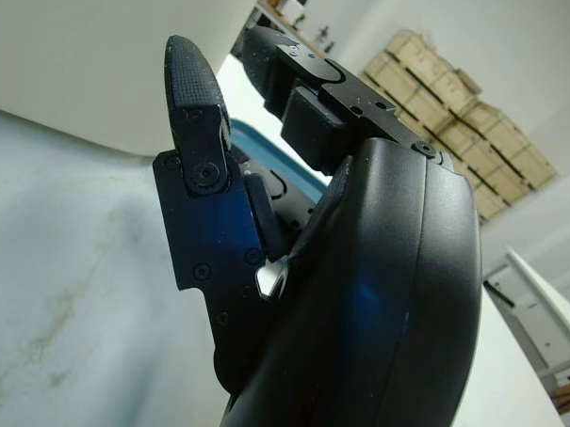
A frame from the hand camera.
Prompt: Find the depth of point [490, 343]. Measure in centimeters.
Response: 40.5 centimeters

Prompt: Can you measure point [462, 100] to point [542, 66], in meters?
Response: 0.962 meters

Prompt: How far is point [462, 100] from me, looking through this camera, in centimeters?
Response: 295.7 centimeters

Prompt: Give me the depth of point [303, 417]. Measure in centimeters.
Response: 5.2 centimeters

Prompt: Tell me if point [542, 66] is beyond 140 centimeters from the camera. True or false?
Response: true

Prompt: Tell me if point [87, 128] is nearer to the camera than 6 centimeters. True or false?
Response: false

